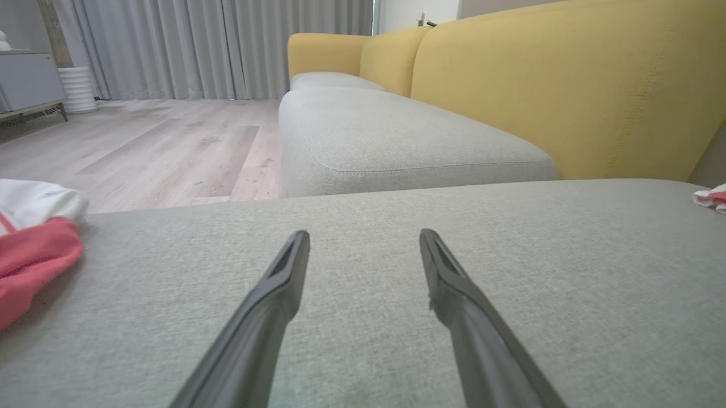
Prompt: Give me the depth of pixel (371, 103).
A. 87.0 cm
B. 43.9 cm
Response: A. 87.0 cm

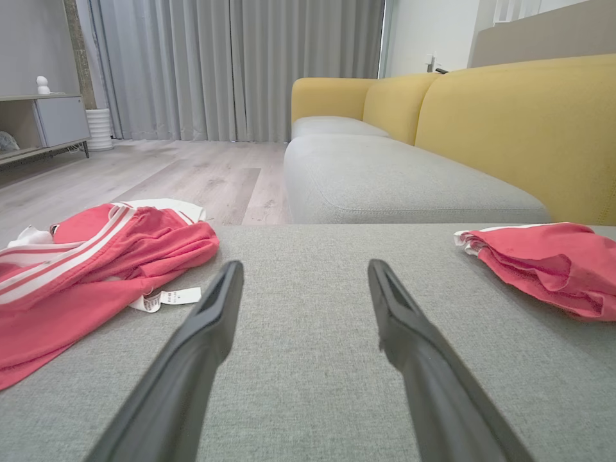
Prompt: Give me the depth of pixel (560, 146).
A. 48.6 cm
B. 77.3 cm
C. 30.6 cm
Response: B. 77.3 cm

